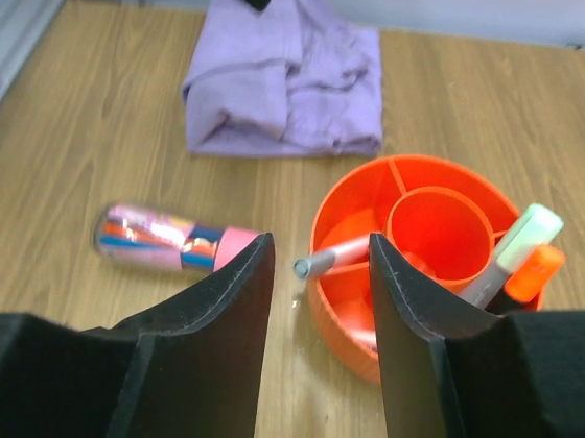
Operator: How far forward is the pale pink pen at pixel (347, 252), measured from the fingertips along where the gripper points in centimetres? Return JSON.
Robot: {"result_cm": 4.8}
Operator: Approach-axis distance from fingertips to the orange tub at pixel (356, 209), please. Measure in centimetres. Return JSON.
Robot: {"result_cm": 12.2}
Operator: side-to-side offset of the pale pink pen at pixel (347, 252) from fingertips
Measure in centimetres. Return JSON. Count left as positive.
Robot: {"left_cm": -1.3}
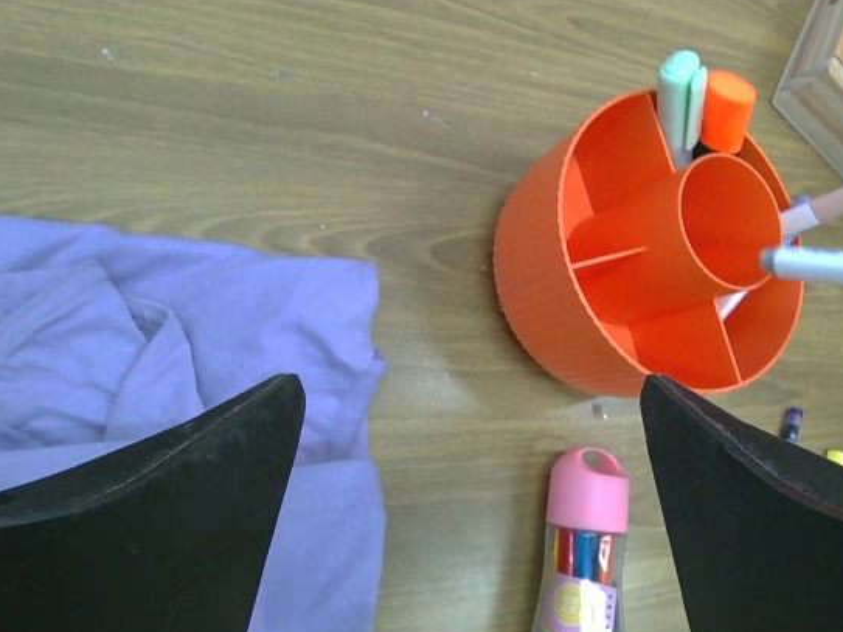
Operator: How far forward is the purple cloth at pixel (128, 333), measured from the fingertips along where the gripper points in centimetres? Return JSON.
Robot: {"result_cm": 6.9}
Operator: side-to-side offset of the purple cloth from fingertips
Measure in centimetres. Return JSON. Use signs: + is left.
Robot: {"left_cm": 14.3}
